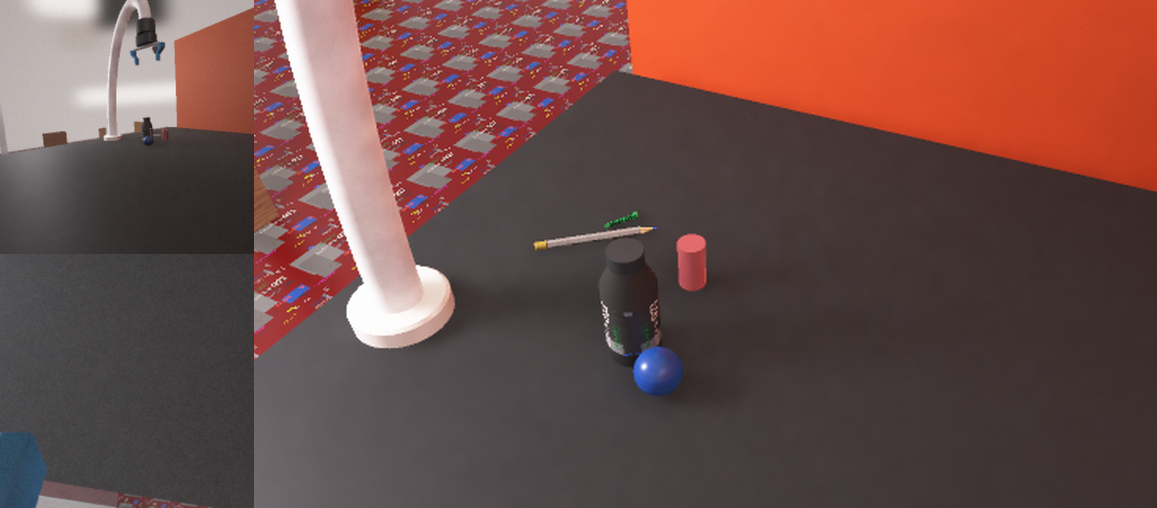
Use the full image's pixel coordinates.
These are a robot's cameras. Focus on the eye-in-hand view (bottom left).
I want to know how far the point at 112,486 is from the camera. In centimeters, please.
71.0 centimeters.
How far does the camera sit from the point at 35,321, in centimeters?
45.5 centimeters.
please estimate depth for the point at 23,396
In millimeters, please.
547 millimeters.
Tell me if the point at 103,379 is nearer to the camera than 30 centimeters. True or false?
False.
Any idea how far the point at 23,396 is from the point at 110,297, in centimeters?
23.9 centimeters.
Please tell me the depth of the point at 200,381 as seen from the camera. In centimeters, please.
49.5 centimeters.
